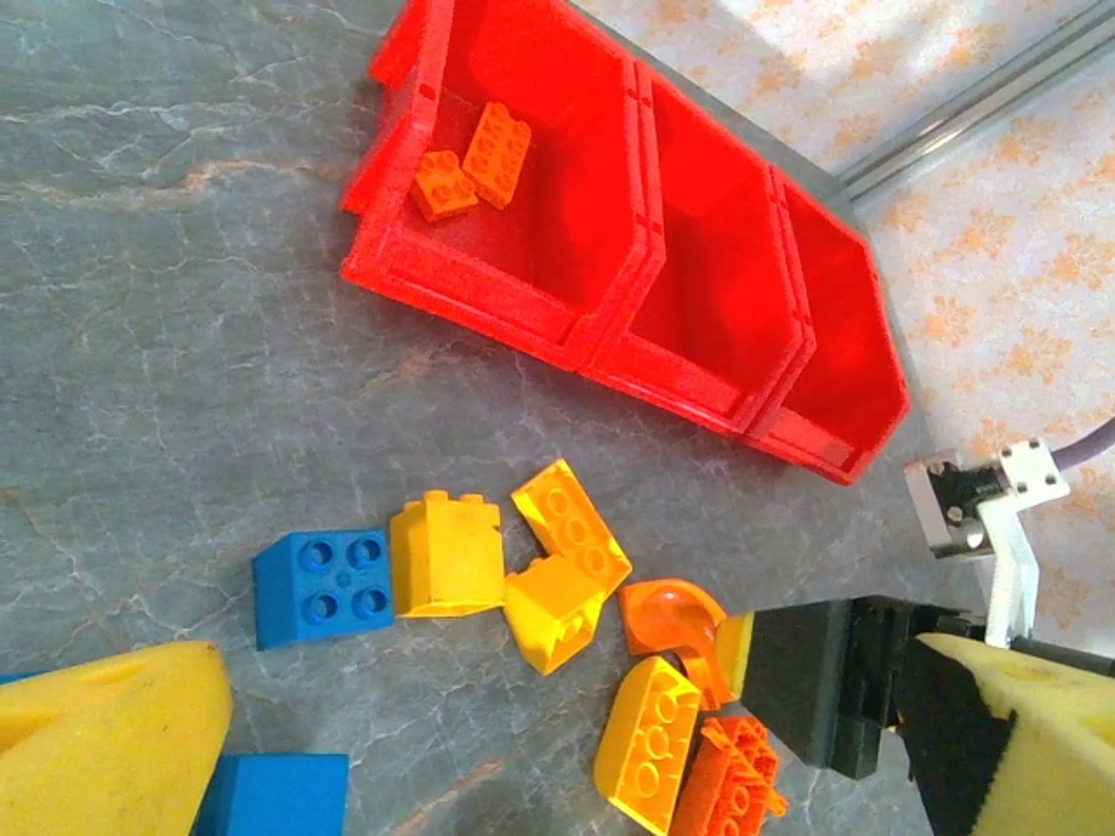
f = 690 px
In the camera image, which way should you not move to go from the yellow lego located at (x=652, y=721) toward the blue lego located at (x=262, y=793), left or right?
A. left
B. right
B
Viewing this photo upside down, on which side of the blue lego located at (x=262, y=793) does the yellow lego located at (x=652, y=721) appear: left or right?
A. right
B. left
B
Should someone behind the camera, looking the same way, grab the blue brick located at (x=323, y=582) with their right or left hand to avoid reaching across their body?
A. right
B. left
B
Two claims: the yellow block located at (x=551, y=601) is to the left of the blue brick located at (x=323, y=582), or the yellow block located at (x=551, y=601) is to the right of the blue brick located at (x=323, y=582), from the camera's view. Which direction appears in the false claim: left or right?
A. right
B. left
B
